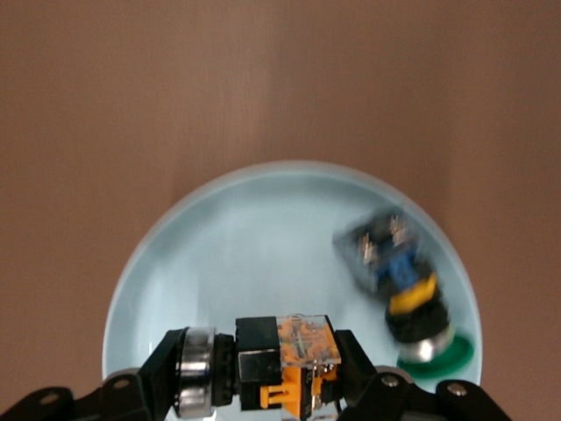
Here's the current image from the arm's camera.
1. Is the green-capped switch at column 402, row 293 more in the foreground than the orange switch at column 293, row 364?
nope
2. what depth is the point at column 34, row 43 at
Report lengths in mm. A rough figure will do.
181 millimeters
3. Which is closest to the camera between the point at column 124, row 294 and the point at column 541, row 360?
the point at column 124, row 294
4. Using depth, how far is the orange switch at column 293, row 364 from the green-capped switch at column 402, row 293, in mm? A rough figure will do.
59 millimeters
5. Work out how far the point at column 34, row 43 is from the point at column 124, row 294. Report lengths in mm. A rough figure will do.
143 millimeters
